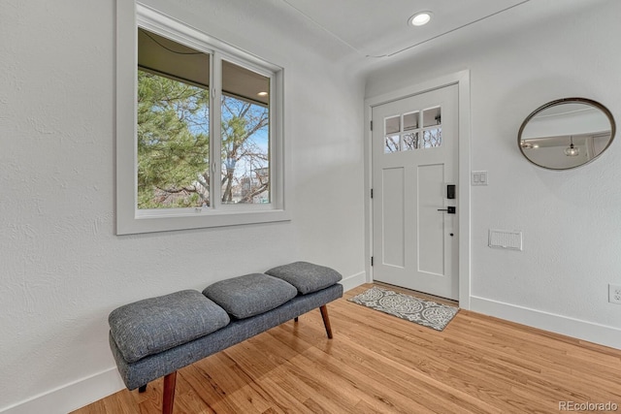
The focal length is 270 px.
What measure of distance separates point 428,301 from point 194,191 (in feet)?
7.75

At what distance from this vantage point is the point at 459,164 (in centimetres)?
251

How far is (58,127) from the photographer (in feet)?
4.35

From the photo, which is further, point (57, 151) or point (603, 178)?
point (603, 178)

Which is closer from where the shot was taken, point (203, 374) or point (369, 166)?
point (203, 374)

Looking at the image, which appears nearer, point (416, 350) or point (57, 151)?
point (57, 151)

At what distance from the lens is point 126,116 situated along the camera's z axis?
1513 millimetres

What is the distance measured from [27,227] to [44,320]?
0.45m

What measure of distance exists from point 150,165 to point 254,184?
786mm

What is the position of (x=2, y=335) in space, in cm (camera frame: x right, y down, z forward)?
(-138, 58, 120)

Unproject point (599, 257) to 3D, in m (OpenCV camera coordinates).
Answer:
(2.09, 0.37, 1.95)

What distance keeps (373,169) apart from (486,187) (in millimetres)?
1172

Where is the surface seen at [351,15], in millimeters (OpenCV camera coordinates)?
(320, -1482, 2084)

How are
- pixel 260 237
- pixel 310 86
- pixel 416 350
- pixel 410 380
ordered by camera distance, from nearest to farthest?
pixel 410 380
pixel 416 350
pixel 260 237
pixel 310 86

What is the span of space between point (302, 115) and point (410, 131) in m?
1.20

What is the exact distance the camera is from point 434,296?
2752mm

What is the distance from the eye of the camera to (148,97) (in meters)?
1.70

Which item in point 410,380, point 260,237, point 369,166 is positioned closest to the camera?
point 410,380

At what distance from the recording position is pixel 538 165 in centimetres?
213

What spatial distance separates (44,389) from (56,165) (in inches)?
42.5

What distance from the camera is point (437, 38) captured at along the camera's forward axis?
7.79 feet

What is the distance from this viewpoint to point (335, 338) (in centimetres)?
200

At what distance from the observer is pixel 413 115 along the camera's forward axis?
2.84 m
